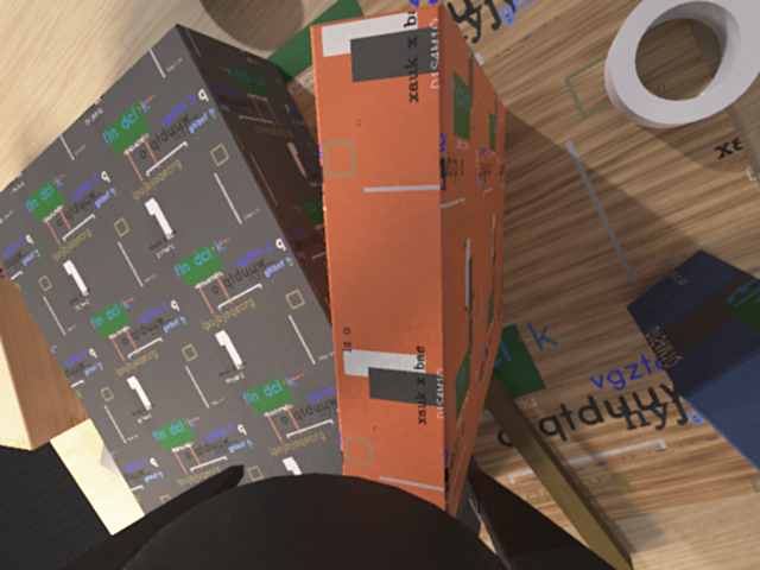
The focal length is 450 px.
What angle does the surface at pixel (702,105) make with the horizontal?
Approx. 0 degrees.
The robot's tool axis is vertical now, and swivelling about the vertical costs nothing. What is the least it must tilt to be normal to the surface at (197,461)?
Approx. 0 degrees.
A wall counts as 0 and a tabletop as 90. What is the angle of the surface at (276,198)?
Approx. 0 degrees.
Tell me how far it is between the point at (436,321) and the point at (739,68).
Approx. 155 millimeters.
